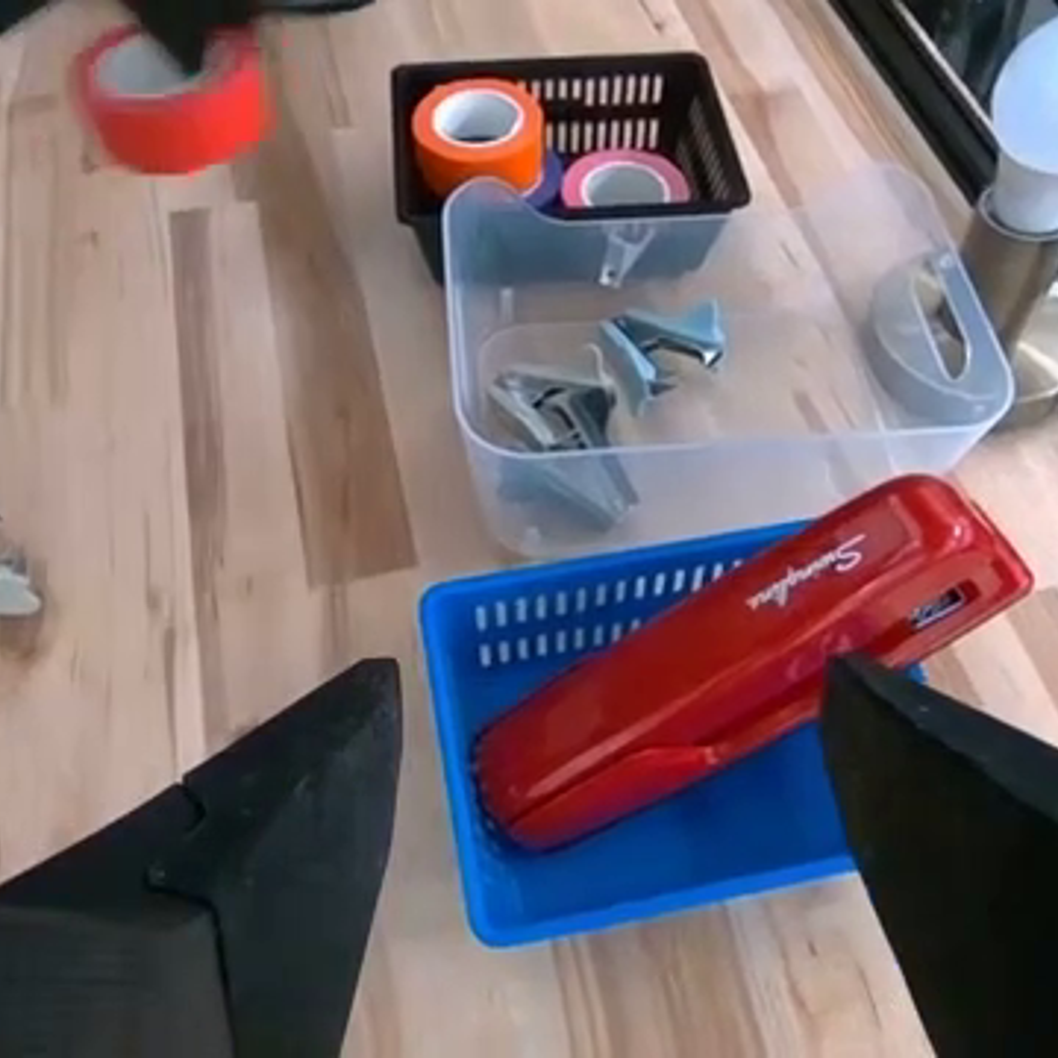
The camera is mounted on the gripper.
Q: Which one is closer to the lens, the red stapler at pixel x=900, y=571 or the orange roll at pixel x=474, y=116, in this image?
A: red stapler
Q: Planning a pinch grasp on the red stapler at pixel x=900, y=571: how wide is it in centimetres? Round it. Digits only.
A: 5
Q: Which sits further from the lens, the blue tray at pixel x=742, y=836 or the black basket at pixel x=624, y=101?
A: black basket
